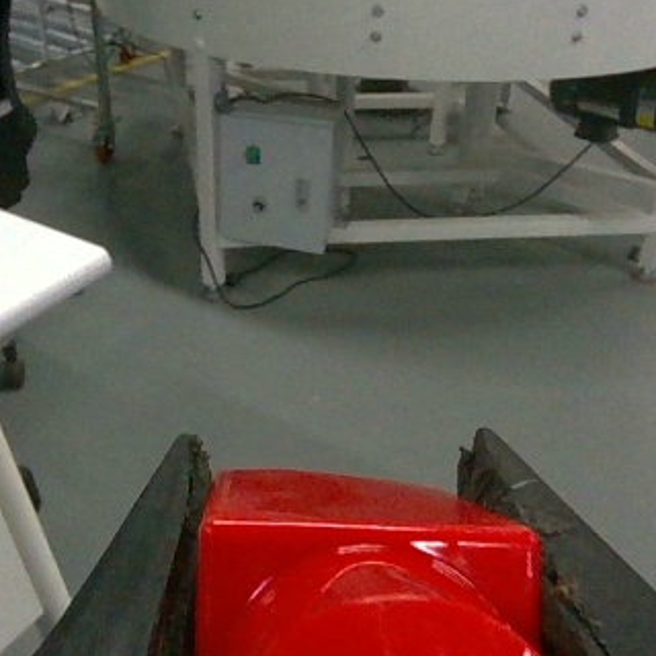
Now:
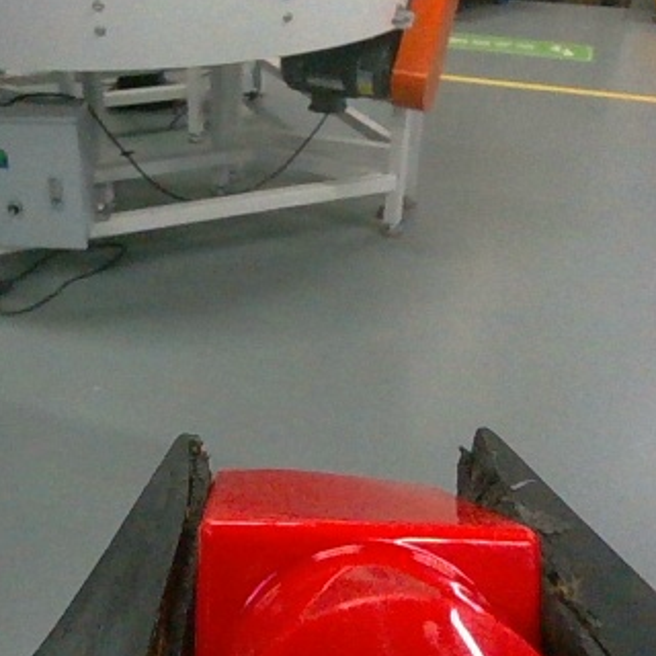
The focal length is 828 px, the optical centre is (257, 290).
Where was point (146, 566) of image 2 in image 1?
on the gripper
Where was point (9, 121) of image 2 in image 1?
[266, 119]
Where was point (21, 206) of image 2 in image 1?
[266, 203]
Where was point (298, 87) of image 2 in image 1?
[564, 110]
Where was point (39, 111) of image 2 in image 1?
[297, 111]
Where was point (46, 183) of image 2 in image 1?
[294, 184]
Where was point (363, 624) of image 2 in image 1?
on the gripper
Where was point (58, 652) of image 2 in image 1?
on the gripper
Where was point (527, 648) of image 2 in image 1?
on the gripper
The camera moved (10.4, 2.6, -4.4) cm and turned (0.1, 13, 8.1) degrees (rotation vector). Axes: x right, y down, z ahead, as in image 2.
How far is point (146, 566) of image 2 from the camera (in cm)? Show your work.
Match in image 1: it moves with the camera, so can't triangulate
Depth ~ 7.3 cm
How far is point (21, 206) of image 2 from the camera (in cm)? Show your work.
Match in image 1: (266, 203)
Lens distortion: small
Without the rotation = (266, 203) rotated by (-0.1, -13, -8.1) degrees = (63, 215)
Parallax in x = 63 - 21 = 42 px
Pixels from centre = 63 - 257 = -194 px
Depth = (focal length * move right - pixels from centre * move ahead) / parallax = (828 * 10.4 - (-194) * (-4.4)) / 42 = (8611.2 - 853.6) / 42 = 7757.6 / 42 = 184.7 cm
